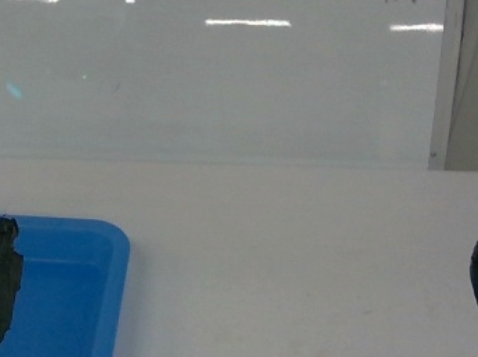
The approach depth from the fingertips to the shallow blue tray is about 10in.
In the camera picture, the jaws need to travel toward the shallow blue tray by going down.
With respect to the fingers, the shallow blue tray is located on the left.
